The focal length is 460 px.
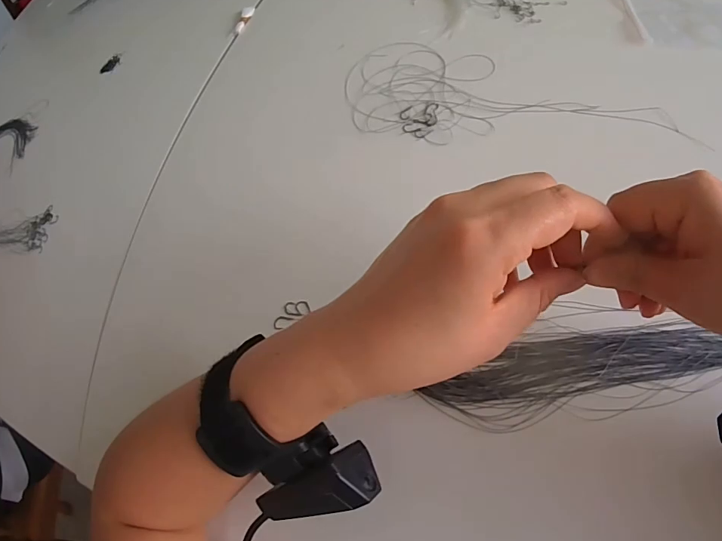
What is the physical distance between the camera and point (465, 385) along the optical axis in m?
0.271

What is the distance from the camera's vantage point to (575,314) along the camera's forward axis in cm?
27.3

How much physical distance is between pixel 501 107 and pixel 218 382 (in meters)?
0.292

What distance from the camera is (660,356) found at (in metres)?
0.244

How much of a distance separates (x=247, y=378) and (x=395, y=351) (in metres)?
0.073

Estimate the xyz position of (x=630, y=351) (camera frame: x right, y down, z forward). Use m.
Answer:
(0.166, 0.053, 0.251)

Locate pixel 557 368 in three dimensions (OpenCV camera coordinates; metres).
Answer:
(0.118, 0.062, 0.260)

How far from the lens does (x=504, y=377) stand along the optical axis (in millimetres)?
268

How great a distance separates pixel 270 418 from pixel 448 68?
32.5cm

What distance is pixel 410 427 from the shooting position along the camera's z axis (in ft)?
0.901

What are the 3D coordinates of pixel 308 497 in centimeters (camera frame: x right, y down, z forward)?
(-3.3, 11.6, 21.9)

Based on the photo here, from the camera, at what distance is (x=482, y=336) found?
0.172 m

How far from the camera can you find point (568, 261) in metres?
0.193

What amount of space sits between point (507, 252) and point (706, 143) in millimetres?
276

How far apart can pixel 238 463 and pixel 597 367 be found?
0.700 ft

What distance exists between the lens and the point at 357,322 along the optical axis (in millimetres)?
178

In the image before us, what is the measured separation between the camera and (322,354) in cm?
18.3
